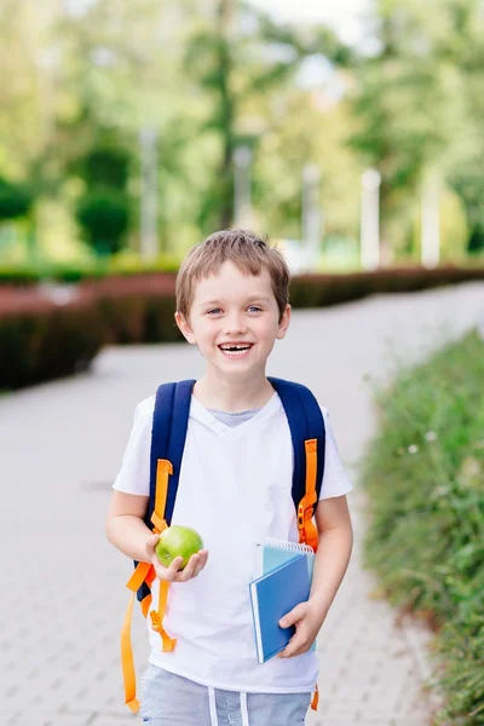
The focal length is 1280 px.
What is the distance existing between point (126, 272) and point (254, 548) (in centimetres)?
3222

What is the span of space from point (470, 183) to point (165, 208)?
48.4 ft

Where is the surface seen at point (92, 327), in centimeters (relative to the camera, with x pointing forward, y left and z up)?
(1599, 187, 45)

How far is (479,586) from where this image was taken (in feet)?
13.2

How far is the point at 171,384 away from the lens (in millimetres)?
2449

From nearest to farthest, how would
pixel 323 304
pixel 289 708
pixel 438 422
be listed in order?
pixel 289 708 < pixel 438 422 < pixel 323 304

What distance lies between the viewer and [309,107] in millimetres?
65312

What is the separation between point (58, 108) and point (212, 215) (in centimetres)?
876

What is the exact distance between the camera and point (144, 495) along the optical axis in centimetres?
243

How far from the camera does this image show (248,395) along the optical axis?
2406mm

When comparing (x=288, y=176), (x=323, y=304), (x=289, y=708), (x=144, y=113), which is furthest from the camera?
(x=288, y=176)

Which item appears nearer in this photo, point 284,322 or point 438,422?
point 284,322

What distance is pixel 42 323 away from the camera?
1485 centimetres

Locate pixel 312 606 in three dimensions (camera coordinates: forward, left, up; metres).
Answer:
(2.34, -0.13, -0.45)

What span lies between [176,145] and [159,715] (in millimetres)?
54461

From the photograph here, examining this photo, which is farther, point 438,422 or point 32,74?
point 32,74

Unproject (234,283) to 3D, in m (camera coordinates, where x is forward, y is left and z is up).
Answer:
(2.31, 0.01, 0.14)

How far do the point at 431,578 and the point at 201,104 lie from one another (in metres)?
52.4

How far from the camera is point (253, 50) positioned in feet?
179

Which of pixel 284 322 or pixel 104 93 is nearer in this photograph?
pixel 284 322

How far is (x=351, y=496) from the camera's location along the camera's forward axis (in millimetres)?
7371

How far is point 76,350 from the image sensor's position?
1580 centimetres

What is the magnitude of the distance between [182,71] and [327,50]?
712 centimetres
